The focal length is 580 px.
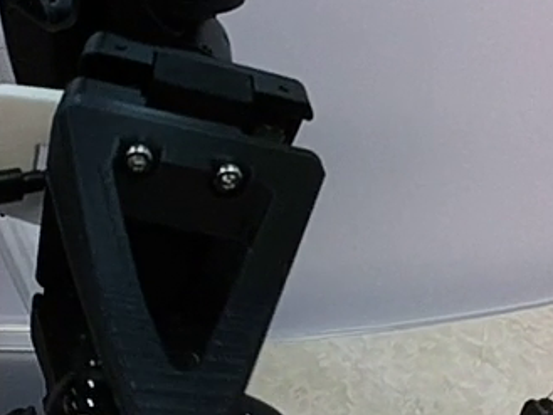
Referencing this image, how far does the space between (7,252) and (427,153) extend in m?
0.48

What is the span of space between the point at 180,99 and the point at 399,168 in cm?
57.1

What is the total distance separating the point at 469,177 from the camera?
27.93 inches

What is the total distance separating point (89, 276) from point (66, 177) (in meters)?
0.02

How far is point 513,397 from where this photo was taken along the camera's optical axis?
24.94 inches

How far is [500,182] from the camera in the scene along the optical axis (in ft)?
2.36

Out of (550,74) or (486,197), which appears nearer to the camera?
(550,74)

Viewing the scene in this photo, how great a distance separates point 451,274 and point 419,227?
0.11 metres

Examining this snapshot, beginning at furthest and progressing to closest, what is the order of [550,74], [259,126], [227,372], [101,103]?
[550,74] → [259,126] → [101,103] → [227,372]

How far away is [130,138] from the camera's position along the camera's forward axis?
0.12 meters

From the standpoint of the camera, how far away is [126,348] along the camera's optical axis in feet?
0.32

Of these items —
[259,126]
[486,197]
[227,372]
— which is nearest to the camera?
[227,372]

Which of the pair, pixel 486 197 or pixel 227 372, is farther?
pixel 486 197

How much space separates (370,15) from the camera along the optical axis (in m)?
0.58

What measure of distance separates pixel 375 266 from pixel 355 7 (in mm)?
345

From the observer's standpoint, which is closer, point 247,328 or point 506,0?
point 247,328

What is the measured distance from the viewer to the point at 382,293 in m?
0.78

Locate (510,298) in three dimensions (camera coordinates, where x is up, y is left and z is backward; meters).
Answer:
(-0.146, -0.360, -0.835)

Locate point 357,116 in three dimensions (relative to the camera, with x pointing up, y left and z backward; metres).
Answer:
(0.103, -0.092, -0.643)

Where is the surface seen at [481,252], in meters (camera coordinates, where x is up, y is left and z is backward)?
(-0.068, -0.289, -0.777)

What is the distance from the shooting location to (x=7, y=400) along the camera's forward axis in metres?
0.60

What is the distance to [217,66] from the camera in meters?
0.15

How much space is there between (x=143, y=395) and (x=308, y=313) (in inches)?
27.53
